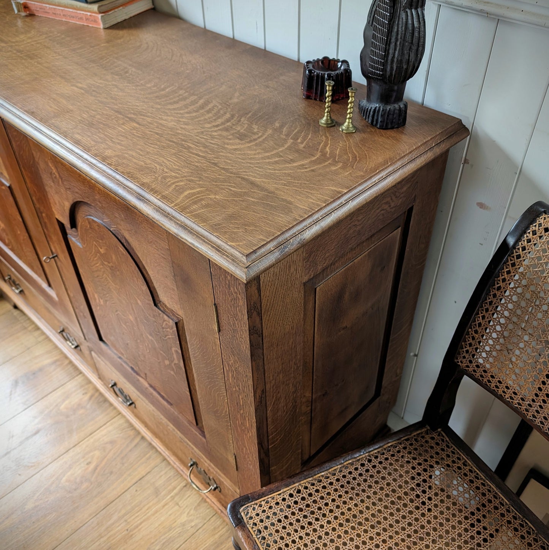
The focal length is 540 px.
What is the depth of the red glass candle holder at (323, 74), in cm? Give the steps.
Edge pixels: (302, 79), (352, 79)
Real span ≈ 8.0 cm
Apparent span = 352 − 302 = 50 px
Distance = focal length × real span ÷ apparent span = 540 × 8.0 ÷ 50 = 86.4 cm
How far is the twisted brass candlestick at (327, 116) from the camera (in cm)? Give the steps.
Edge pixels: (327, 80), (327, 127)
Real span ≈ 7.1 cm
Apparent span = 127 − 80 = 47 px
Distance = focal length × real span ÷ apparent span = 540 × 7.1 ÷ 47 = 81.6 cm
